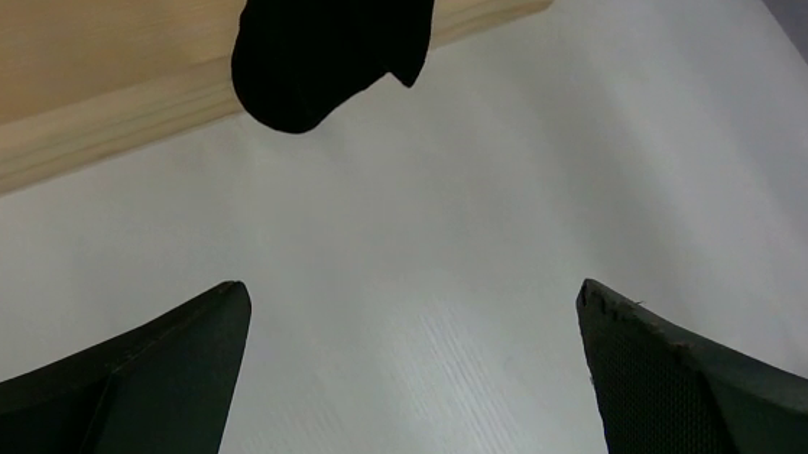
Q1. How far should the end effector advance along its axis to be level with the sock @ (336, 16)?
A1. 13.3 cm.

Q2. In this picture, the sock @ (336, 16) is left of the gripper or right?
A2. Left.

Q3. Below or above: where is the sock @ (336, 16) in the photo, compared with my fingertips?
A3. Above.

